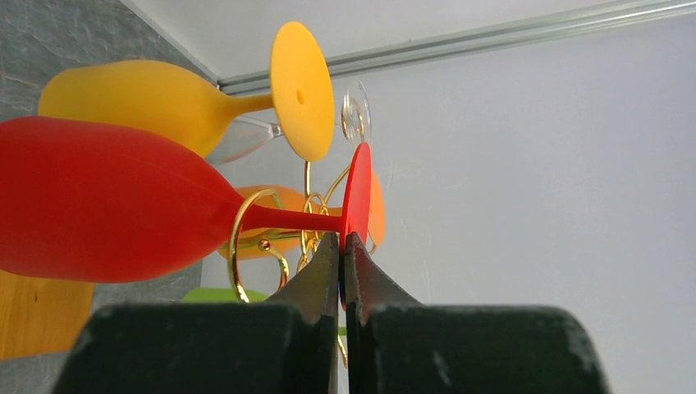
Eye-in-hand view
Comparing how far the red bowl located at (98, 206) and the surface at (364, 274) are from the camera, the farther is the red bowl located at (98, 206).
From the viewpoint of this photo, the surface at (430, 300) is 0.532 m away.
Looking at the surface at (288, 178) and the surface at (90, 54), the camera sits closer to the surface at (90, 54).
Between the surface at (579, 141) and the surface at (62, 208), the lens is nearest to the surface at (62, 208).
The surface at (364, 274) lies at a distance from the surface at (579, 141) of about 0.563 m.
